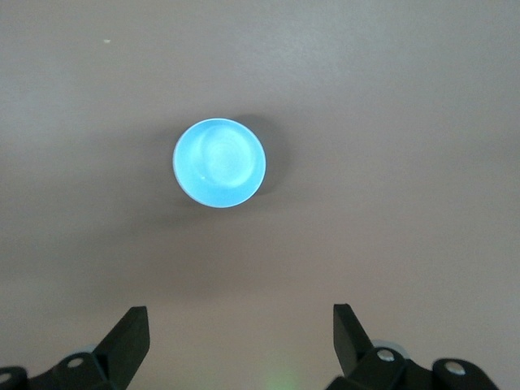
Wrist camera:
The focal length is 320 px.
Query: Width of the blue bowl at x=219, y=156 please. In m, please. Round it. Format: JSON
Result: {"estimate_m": 0.12}
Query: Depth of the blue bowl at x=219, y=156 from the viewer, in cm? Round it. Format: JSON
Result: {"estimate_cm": 46}
